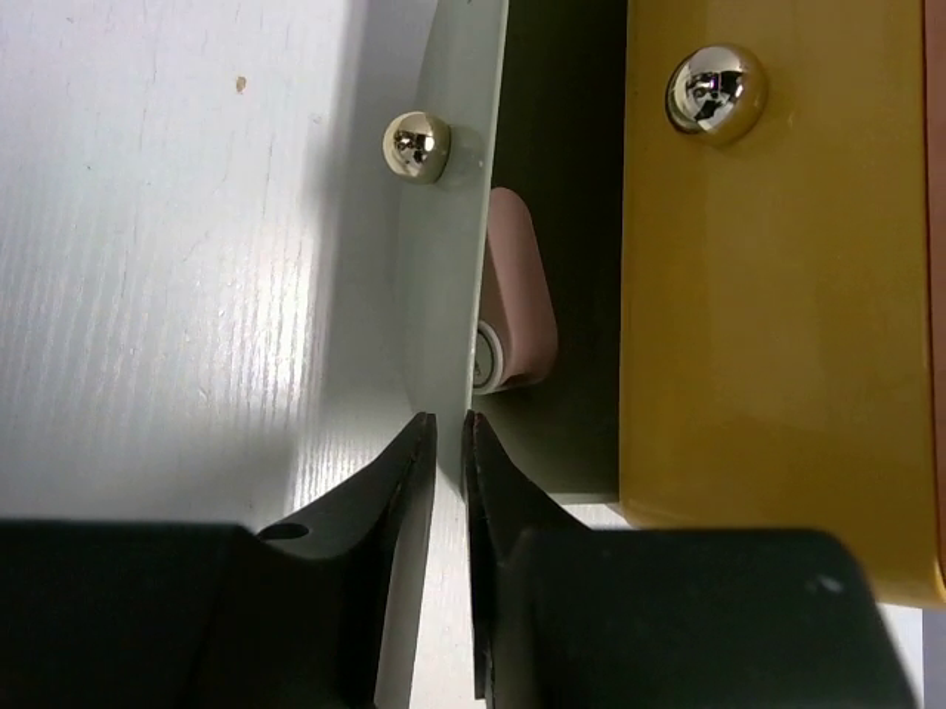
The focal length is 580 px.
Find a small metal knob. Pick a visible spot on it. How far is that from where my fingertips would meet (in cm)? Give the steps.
Where the fingertips would meet: at (448, 427), depth ~ 14.9 cm
Small metal knob: at (414, 146), depth ~ 18.0 cm
Ahead = object depth - fingertip depth = 18.0 - 14.9 = 3.1 cm
Right of the fingertips ~ -1.2 cm
Down from the fingertips ~ -8.4 cm
Distance = sqrt(ahead**2 + right**2 + down**2) = sqrt(3.1**2 + (-1.2)**2 + (-8.4)**2) = 9.0 cm
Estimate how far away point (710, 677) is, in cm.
2.9
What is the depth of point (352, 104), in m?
0.238
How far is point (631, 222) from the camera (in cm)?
16.3
